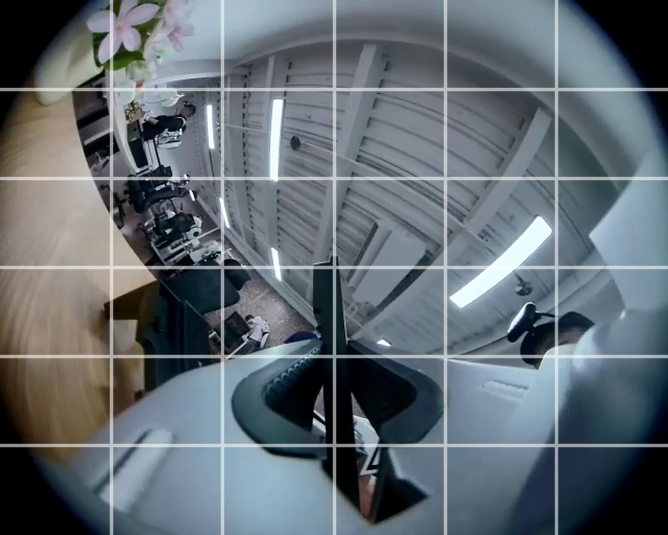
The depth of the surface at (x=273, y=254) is 3.68 metres.
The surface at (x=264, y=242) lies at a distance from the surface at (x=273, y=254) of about 1.31 metres.
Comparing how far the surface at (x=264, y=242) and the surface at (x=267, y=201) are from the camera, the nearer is the surface at (x=267, y=201).
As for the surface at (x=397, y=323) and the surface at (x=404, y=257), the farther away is the surface at (x=397, y=323).
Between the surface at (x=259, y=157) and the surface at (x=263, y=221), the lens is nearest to the surface at (x=259, y=157).
